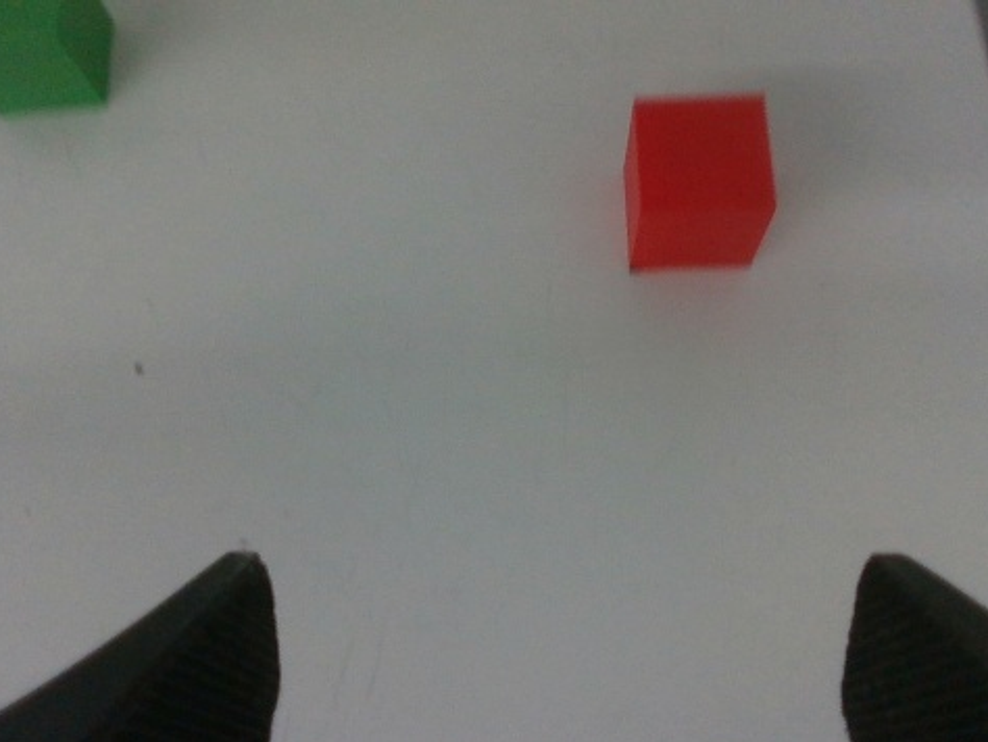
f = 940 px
how much sideways and how much vertical for the gripper to target the green cube @ (x=23, y=48)
Roughly is fine. -> 21 cm left and 6 cm up, roughly.
The gripper must shift which way to line up with the red cube @ (x=701, y=196), left or right? -> Hmm, right.
how much further forward from fingertips to the green cube @ (x=23, y=48)
Roughly is fine. -> 31 cm in the pointing direction.
